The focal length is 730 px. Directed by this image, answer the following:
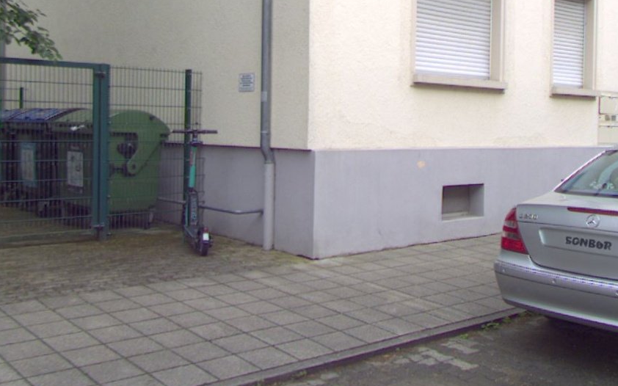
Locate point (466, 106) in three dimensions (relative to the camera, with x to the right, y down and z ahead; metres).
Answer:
(1.95, -1.03, 8.99)

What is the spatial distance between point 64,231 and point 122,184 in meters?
1.05

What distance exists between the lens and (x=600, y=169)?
5.64 meters

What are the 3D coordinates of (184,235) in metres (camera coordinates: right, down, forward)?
(-1.38, 0.45, 8.11)

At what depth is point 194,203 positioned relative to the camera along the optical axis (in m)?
8.00

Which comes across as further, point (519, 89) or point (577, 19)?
point (577, 19)

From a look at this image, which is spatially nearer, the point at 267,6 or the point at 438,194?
the point at 267,6

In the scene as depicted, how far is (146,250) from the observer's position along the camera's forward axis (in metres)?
7.50

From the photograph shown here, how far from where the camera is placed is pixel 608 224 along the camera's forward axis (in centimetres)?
454

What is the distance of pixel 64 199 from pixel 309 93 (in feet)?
12.1

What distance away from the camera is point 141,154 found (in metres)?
8.67

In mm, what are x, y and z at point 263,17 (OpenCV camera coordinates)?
(-496, -1818, 7718)

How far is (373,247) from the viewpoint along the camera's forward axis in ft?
26.1

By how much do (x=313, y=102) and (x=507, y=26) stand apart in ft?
11.4

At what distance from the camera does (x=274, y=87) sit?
776 cm

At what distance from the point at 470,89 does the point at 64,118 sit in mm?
5110

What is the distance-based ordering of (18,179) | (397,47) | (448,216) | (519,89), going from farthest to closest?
(18,179)
(519,89)
(448,216)
(397,47)

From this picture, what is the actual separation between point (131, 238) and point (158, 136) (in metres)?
1.32

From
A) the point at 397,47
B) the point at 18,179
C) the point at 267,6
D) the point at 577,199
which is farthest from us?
the point at 18,179

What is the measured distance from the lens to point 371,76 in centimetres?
789

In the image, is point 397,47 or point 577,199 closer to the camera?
point 577,199

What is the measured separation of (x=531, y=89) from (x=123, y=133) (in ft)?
17.8

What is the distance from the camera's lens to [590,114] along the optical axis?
10905mm
